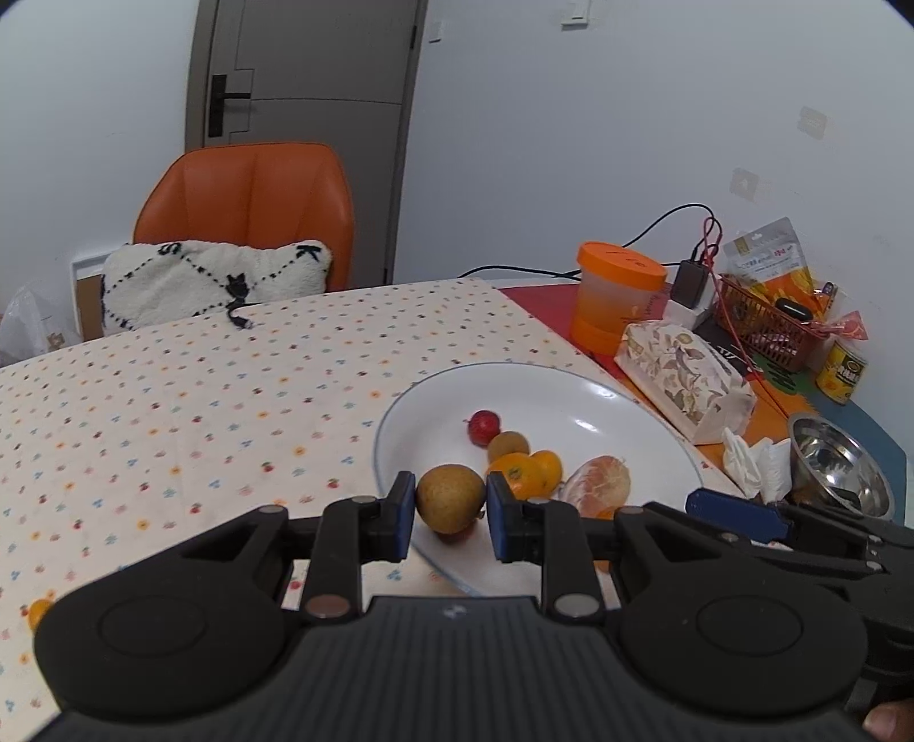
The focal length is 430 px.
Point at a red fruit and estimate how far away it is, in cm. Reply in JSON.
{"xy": [484, 426], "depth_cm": 27.8}
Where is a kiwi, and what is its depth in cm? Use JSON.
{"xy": [509, 442], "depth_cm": 26.2}
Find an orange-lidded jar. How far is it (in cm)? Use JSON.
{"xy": [620, 282], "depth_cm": 39.6}
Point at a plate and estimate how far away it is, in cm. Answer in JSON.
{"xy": [566, 413], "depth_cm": 31.3}
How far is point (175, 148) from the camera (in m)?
1.076
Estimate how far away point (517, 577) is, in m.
0.207
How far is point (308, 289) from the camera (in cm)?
71.4
